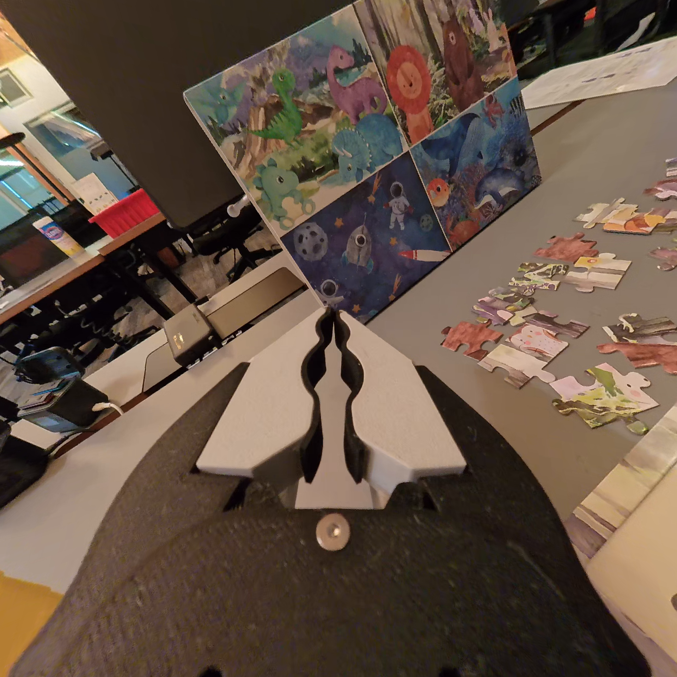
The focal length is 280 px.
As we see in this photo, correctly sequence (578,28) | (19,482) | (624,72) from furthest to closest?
1. (578,28)
2. (624,72)
3. (19,482)

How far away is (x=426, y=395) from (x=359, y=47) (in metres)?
0.291

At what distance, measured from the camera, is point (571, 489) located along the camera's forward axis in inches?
5.41

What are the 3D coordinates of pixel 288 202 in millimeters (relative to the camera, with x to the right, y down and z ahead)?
(-41, -111, 233)

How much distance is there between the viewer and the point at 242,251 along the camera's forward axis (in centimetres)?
203.2

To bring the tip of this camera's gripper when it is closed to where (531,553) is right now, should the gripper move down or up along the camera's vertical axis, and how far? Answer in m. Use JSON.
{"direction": "down", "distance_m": 0.053}

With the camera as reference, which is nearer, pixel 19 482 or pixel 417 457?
pixel 417 457

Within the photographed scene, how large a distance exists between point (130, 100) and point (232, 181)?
8.5 cm

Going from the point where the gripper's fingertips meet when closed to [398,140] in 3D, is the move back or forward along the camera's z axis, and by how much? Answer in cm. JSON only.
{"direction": "forward", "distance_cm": 10.6}

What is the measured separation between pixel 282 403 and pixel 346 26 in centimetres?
30.0

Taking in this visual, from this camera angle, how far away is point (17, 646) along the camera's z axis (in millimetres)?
132

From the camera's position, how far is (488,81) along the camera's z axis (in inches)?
10.98

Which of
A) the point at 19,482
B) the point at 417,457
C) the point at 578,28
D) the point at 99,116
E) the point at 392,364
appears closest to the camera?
the point at 417,457

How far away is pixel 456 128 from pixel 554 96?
41.7 centimetres

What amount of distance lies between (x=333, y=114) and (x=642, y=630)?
1.105 feet

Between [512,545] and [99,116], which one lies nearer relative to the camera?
[512,545]

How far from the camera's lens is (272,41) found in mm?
238

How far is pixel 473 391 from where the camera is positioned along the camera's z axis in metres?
0.192

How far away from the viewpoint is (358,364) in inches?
3.83

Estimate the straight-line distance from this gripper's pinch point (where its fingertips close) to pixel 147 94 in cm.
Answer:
23.4

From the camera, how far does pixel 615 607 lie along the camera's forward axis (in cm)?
10.9

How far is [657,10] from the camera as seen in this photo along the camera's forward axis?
152.1 centimetres

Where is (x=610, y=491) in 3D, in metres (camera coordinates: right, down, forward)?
(0.126, 0.071, 0.131)

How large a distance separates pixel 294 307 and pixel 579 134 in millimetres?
442

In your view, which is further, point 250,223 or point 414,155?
point 250,223

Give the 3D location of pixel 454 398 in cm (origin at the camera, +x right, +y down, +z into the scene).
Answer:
(3.4, 1.7, 8.3)

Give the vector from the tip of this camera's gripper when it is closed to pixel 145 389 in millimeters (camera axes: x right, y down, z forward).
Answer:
(-250, 80, 216)
